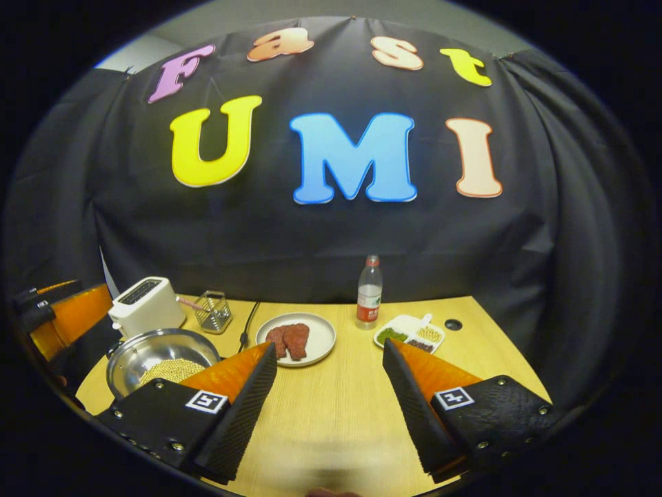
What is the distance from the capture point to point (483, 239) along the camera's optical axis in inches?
23.37

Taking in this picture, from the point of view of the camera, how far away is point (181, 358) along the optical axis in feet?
1.128

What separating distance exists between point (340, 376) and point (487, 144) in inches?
33.10

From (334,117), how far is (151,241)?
2.497ft

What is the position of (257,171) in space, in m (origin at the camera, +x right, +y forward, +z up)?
(-0.205, 0.563, 0.246)

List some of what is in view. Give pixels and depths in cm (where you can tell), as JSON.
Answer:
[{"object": "bottle", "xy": [369, 293], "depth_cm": 53.1}, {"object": "white toaster", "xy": [145, 305], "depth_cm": 38.3}, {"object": "shiny pot", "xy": [158, 352], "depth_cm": 33.6}, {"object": "bare wooden table", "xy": [338, 421], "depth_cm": 28.8}, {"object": "small wire basket", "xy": [214, 311]}]

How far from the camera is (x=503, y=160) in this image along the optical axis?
1.651ft

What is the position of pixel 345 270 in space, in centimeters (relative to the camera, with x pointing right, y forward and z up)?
(4.5, 66.4, -7.5)

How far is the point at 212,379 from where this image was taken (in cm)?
8.3

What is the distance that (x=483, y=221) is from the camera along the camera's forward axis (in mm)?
576

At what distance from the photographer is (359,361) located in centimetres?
44.8

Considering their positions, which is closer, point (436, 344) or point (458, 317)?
point (436, 344)

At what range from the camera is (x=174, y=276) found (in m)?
0.663

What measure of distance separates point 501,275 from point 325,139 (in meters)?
0.764

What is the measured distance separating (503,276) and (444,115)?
0.635 meters

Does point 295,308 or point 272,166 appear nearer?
point 272,166

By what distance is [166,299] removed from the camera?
0.474 metres

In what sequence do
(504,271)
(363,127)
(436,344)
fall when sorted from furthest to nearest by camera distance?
(504,271), (363,127), (436,344)
